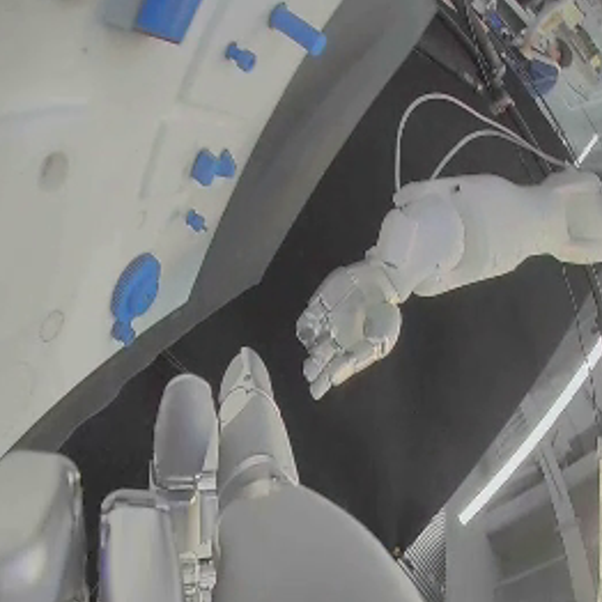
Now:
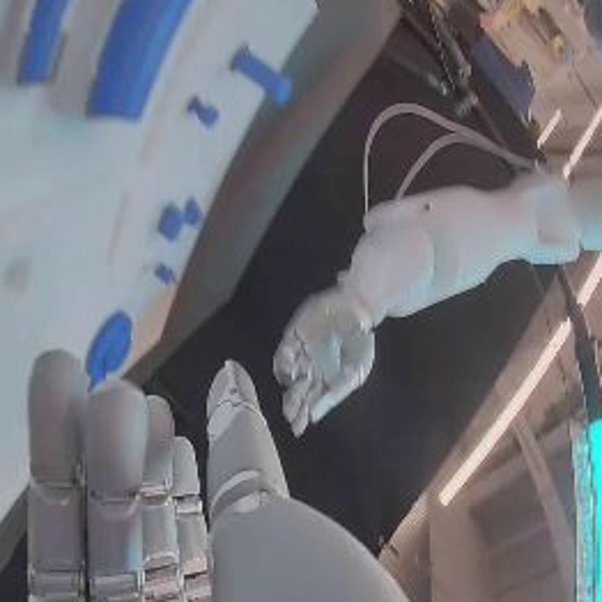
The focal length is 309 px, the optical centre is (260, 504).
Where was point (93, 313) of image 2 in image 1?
[122, 245]
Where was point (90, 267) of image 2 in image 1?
[123, 192]
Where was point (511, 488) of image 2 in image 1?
[531, 517]
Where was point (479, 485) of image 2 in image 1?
[499, 511]
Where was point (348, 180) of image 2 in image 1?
[382, 175]
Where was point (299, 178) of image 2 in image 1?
[334, 170]
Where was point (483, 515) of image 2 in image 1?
[502, 543]
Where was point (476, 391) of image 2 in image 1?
[502, 408]
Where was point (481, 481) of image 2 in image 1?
[501, 507]
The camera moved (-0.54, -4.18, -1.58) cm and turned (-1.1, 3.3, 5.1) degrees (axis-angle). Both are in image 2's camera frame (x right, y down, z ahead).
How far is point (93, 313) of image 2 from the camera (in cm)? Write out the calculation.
Same point in image 1: (122, 245)
Lens distortion: too large to triangulate
Depth by eye ~ 21.5 cm
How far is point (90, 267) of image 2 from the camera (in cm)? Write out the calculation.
Same point in image 1: (123, 192)
Lens distortion: too large to triangulate
Depth by eye ~ 17.5 cm
